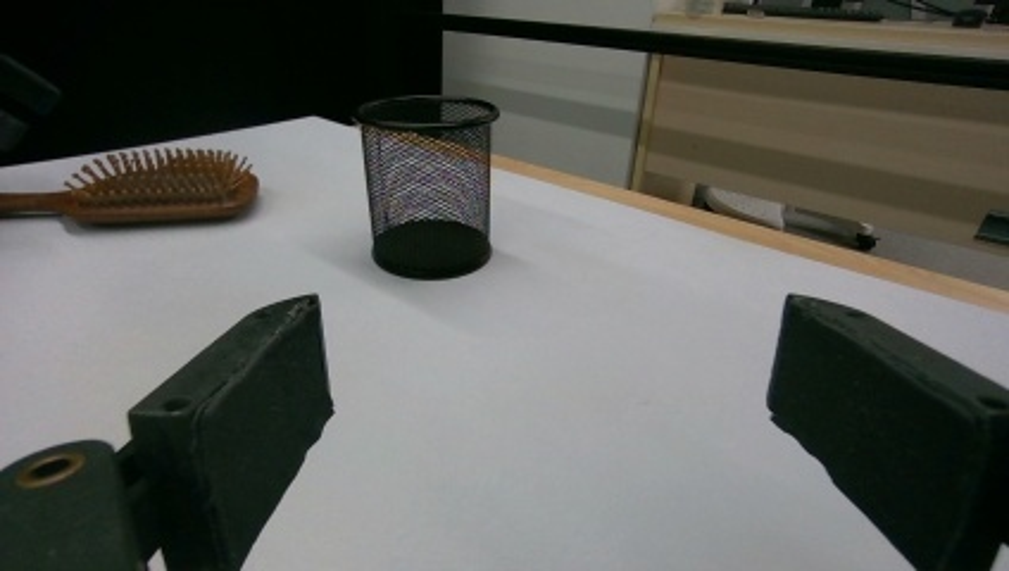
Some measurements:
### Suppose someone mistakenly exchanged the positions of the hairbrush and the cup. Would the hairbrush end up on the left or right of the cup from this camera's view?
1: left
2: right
2

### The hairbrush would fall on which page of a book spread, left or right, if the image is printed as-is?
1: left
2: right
1

